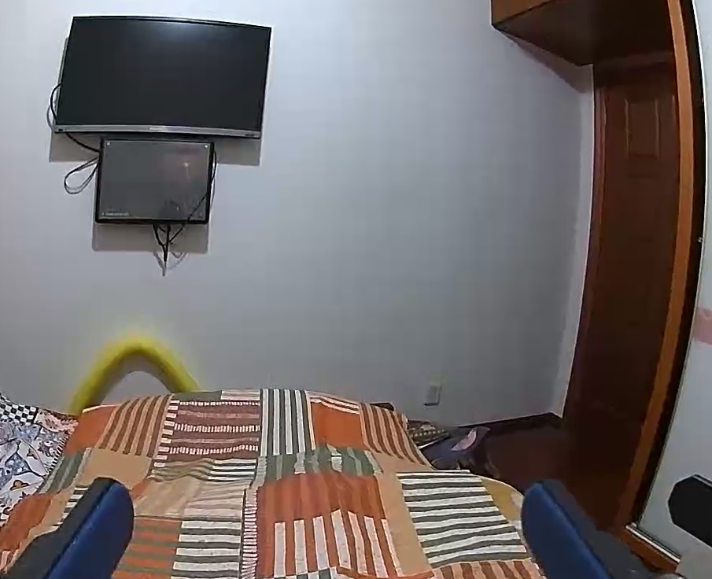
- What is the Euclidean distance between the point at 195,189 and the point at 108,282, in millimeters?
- Around 433 millimeters
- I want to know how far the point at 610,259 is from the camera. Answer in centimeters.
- Around 215 centimeters
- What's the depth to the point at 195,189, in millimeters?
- Around 1512 millimeters
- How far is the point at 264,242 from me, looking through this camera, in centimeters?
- Around 171 centimeters
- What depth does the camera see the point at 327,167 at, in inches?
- Around 70 inches
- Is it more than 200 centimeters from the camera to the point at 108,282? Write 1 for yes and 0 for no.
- 0
